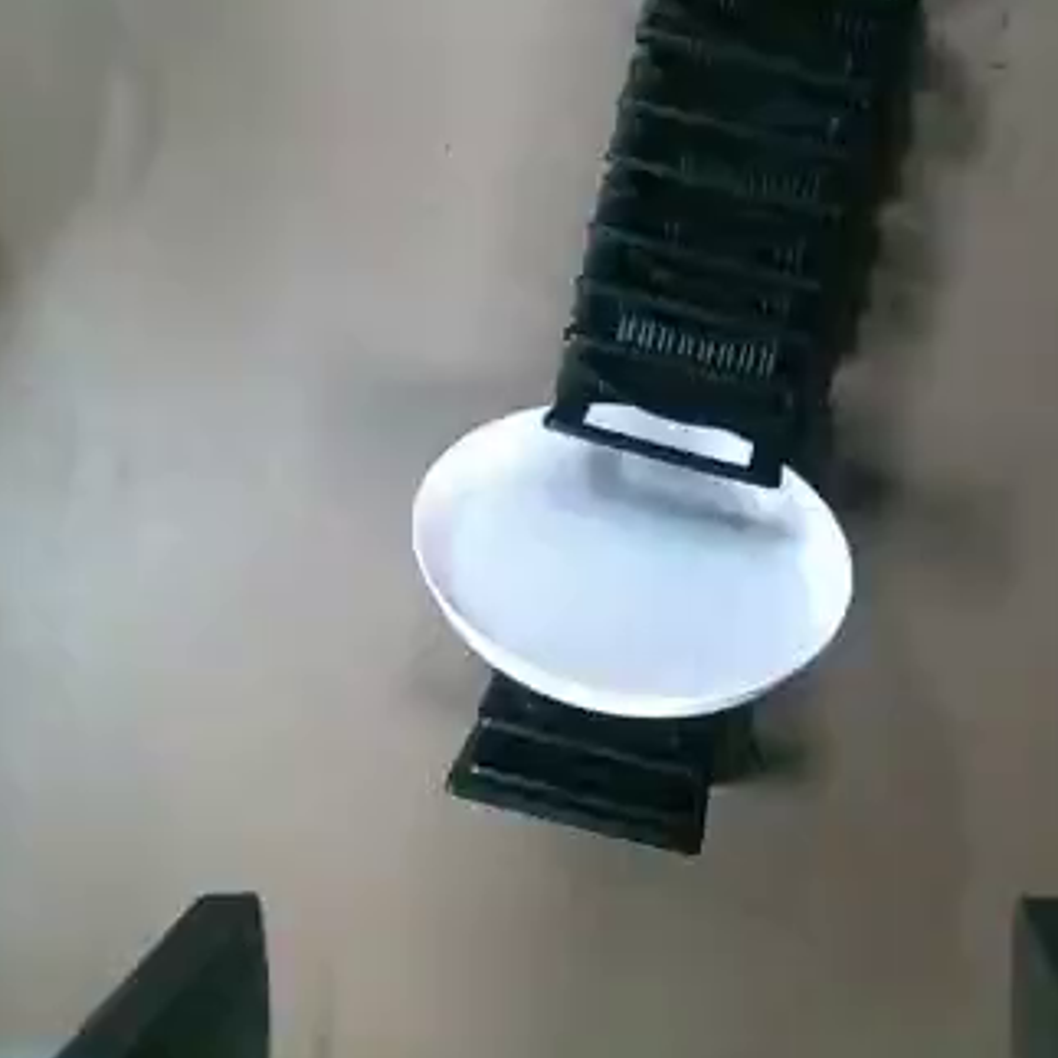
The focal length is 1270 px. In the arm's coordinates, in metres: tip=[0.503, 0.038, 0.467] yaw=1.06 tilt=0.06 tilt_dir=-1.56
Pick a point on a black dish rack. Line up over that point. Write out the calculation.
Black dish rack: pixel (761, 132)
Where the gripper would land: (750, 450)
Offset right in the image ≈ 0.005 m
Offset up in the image ≈ 0.140 m
Image right, in the arm's axes = (cos(yaw), sin(yaw)) = (cos(1.06), sin(1.06)) = (0.489, 0.872)
Image up, in the arm's axes = (-sin(yaw), cos(yaw)) = (-0.872, 0.489)
Move = offset right × image right + offset up × image up = 0.005 × (0.489, 0.872) + 0.140 × (-0.872, 0.489) = (-0.120, 0.073) m
Target = tip + move = (0.503, 0.038) + (-0.120, 0.073) = (0.383, 0.111) m
Distance to move = √((-0.120)² + 0.073²) = 0.140 m
Lined up before the move (within 0.02 m)? 0.140 ≥ 0.02, so no
